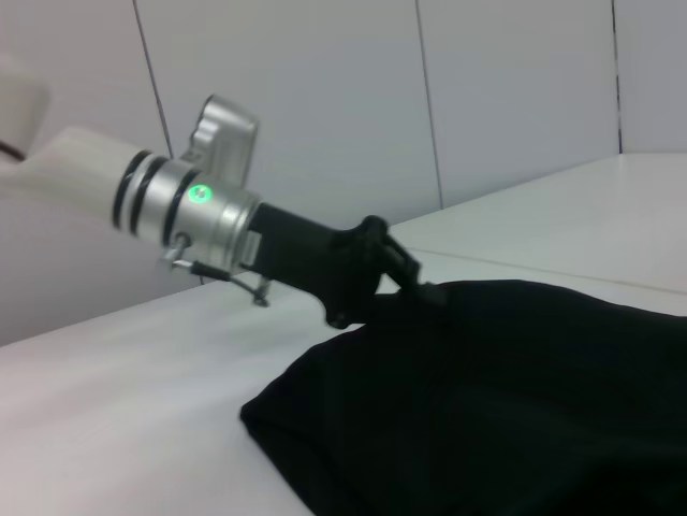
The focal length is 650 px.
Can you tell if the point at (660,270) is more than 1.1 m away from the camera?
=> no
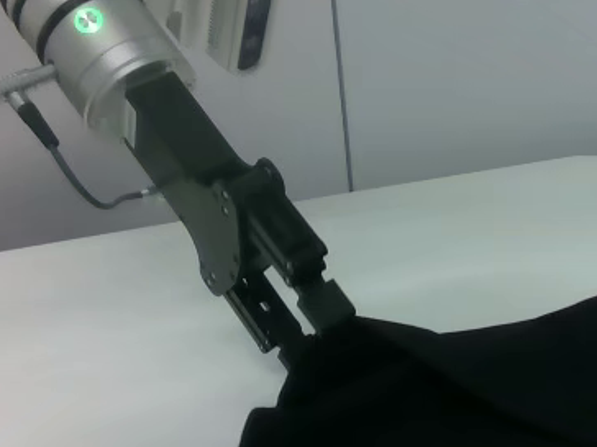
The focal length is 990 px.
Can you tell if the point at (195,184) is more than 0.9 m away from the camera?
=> no
